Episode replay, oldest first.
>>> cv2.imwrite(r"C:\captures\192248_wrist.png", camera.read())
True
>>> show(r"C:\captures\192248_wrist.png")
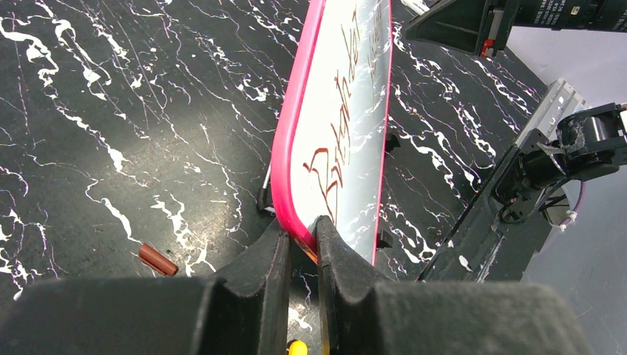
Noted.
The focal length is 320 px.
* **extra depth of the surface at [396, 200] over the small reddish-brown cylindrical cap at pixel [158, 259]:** 12.6 centimetres
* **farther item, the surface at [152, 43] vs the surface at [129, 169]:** the surface at [152, 43]
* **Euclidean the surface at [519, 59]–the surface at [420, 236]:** 49.9 centimetres
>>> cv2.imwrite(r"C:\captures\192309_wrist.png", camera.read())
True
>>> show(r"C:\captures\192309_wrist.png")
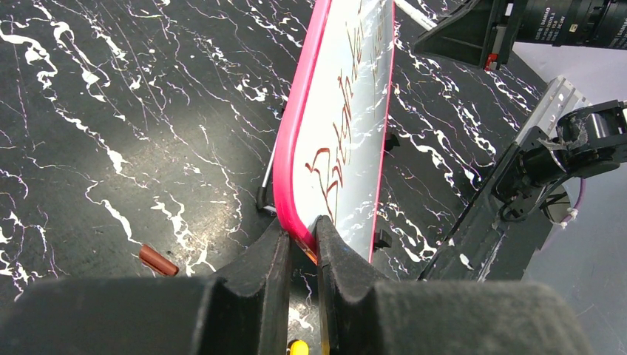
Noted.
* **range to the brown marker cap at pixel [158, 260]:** 31.3 centimetres
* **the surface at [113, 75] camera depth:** 37.6 centimetres
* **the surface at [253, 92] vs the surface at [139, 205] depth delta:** 9.3 centimetres
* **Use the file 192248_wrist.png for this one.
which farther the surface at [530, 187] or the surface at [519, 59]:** the surface at [519, 59]
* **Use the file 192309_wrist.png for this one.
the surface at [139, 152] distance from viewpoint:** 35.5 centimetres
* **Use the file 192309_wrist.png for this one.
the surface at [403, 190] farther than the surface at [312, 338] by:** 10.7 centimetres
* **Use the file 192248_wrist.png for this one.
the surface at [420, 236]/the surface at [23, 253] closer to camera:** the surface at [23, 253]
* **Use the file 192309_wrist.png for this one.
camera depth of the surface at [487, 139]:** 53.9 centimetres
